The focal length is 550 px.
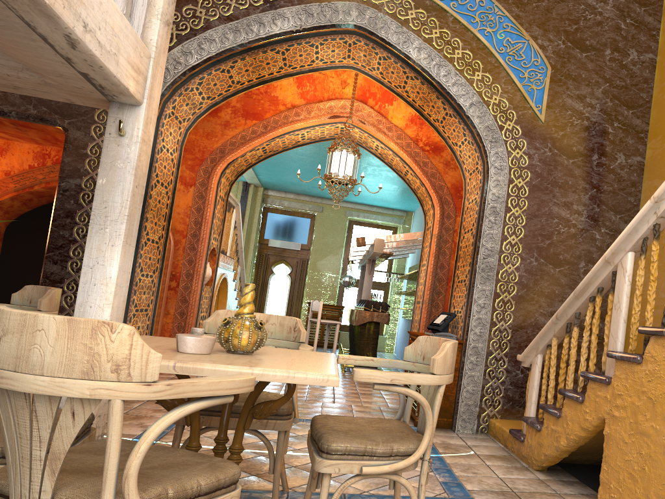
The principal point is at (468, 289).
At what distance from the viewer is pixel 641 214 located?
3809 millimetres

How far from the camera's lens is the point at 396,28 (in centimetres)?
623

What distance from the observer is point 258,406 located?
256cm

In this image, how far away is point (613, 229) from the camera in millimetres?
6937

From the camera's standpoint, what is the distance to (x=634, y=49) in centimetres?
706

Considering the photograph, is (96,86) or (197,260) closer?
(96,86)

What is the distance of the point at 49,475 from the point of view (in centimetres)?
157

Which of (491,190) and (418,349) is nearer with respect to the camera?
(418,349)

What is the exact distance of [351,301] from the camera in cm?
1700

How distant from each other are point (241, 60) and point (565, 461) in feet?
18.3

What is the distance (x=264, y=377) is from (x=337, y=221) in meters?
15.2

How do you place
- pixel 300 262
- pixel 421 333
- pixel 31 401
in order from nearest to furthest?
pixel 31 401 → pixel 421 333 → pixel 300 262

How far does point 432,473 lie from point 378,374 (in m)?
2.35

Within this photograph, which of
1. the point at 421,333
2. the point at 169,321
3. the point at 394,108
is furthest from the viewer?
the point at 394,108

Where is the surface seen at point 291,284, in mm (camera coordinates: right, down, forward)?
(-5262, -129, 16722)

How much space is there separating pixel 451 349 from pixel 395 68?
5.01 meters

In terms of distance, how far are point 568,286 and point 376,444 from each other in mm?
4549

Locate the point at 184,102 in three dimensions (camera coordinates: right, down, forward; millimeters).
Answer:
(-3190, -2095, 6205)

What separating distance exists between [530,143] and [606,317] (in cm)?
317

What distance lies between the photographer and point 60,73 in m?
3.29

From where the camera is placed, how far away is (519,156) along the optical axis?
21.8ft

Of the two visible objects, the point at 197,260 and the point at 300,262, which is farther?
the point at 300,262

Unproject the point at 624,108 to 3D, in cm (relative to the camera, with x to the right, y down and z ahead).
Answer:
(197, -229, 701)
